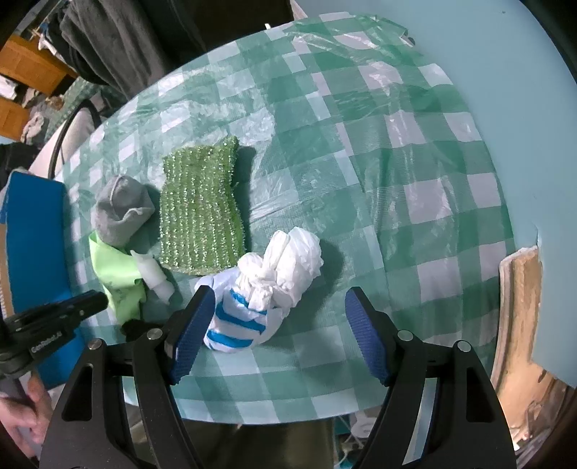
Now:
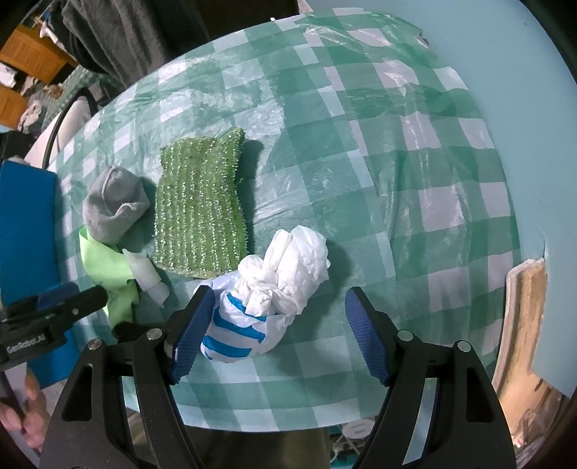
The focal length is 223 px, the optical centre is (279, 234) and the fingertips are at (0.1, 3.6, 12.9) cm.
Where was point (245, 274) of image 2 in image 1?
[246, 271]
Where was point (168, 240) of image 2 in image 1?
[172, 241]
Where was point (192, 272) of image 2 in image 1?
[195, 270]
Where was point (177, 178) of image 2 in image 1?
[179, 184]
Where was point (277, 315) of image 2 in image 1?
[275, 309]
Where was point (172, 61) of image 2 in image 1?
[170, 74]
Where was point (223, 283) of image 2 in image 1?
[223, 279]
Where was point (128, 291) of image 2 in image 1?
[136, 290]
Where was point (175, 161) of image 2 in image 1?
[176, 169]
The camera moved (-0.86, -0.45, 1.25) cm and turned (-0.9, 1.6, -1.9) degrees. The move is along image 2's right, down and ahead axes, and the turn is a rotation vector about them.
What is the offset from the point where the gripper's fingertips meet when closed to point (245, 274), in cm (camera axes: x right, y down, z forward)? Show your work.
In image 1: (246, 271)
Lens distortion: small
With the camera's turn undone = (246, 271) rotated by (0.9, -1.6, 1.9) degrees = (239, 266)
Parallax in y = 266 - 274 = -8 px, too small to triangulate
Depth by eye ≈ 11.8 cm
Right of the camera = (x - centre x) · depth / focal length = (245 - 279) · 11.8 / 223 = -1.8 cm
Down from the camera = (y - centre y) · depth / focal length = (274 - 234) · 11.8 / 223 = 2.1 cm
From the fingertips = (right, down, depth) - fingertips = (-1.8, 2.1, 11.8) - (0.1, 3.6, 12.9) = (-1.9, -1.5, -1.1) cm
Is that point where the fingertips would close? maybe
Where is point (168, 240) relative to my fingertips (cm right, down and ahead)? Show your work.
In image 1: (172, 241)
Lens distortion: small
With the camera's turn undone = (172, 241) rotated by (0.9, -1.6, 1.9) degrees = (164, 234)
Parallax in y = 234 - 240 = -6 px, too small to triangulate
Depth by eye ≈ 15.0 cm
Right of the camera ≈ -8.2 cm
Down from the camera ≈ 0.5 cm
From the fingertips = (right, down, depth) - fingertips = (-8.2, 0.5, 15.0) - (0.1, 3.6, 12.9) = (-8.3, -3.1, 2.1) cm
Is that point where the fingertips would close? no
